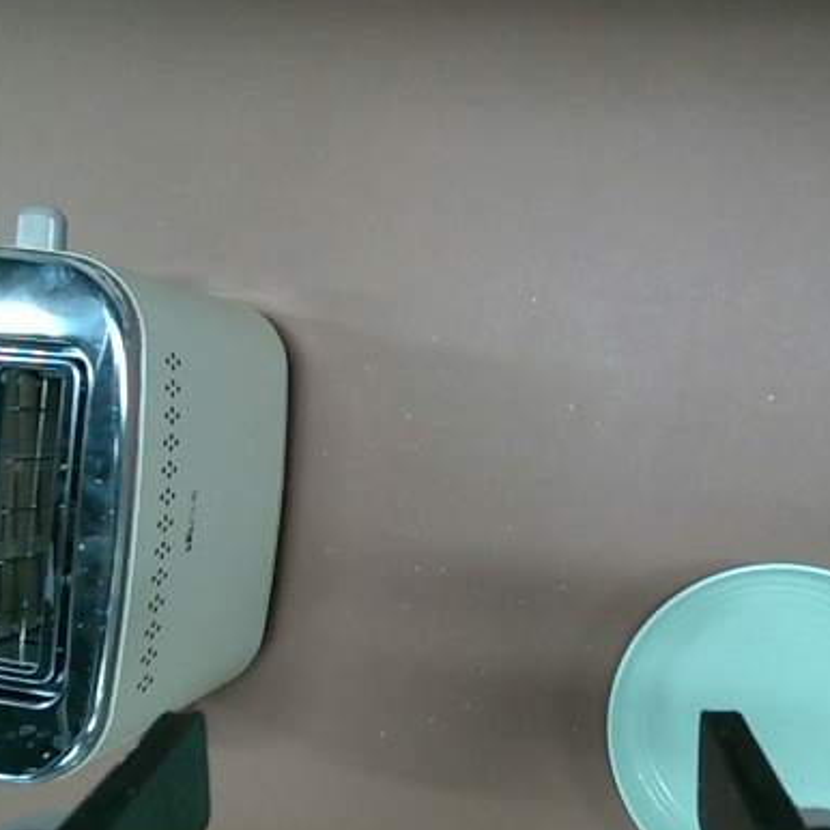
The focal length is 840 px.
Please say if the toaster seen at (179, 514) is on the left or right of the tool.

left

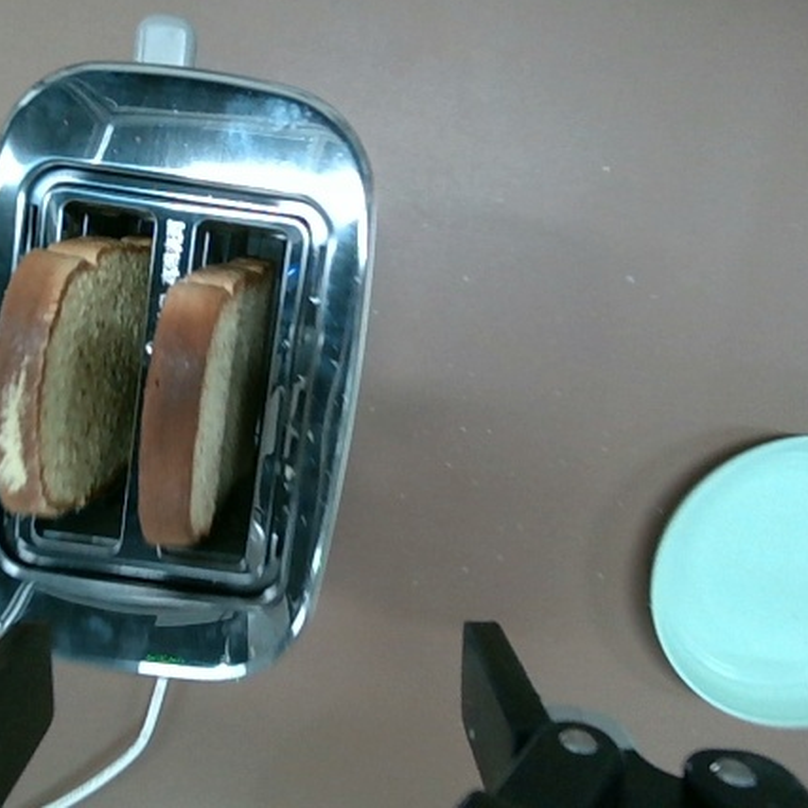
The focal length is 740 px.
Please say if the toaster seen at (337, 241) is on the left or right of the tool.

right

